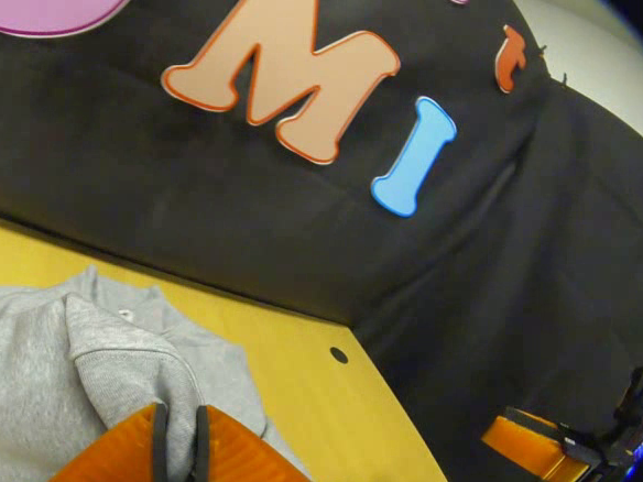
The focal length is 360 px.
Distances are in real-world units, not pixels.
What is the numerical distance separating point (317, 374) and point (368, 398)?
13.9cm

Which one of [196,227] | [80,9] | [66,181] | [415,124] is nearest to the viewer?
[80,9]

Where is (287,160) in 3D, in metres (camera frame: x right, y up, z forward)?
(-0.046, 0.141, 0.534)

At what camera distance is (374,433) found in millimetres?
542

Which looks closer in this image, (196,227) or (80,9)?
(80,9)

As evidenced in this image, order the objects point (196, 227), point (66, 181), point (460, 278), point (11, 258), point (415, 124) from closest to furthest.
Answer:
point (11, 258), point (66, 181), point (196, 227), point (415, 124), point (460, 278)

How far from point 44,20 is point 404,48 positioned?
54.4cm

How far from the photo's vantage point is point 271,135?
49.8cm

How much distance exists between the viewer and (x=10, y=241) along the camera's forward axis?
35.0 cm

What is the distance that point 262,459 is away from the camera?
0.299 ft

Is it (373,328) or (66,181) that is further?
(373,328)

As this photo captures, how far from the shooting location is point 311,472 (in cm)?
36.6

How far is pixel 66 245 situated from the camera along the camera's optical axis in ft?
1.425

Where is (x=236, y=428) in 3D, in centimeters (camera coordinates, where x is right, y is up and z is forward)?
(-2.5, -7.7, 10.9)

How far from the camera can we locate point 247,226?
22.17 inches

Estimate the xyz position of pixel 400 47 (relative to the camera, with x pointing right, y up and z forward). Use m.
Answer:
(0.171, 0.366, 0.518)

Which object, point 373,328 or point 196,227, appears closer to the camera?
point 196,227

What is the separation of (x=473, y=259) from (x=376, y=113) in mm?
409

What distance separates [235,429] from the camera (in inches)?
4.24

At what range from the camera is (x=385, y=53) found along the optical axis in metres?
0.510

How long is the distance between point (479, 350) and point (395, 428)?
305mm

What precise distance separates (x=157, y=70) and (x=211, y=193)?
21.9 centimetres

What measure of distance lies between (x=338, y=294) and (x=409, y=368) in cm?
28.0
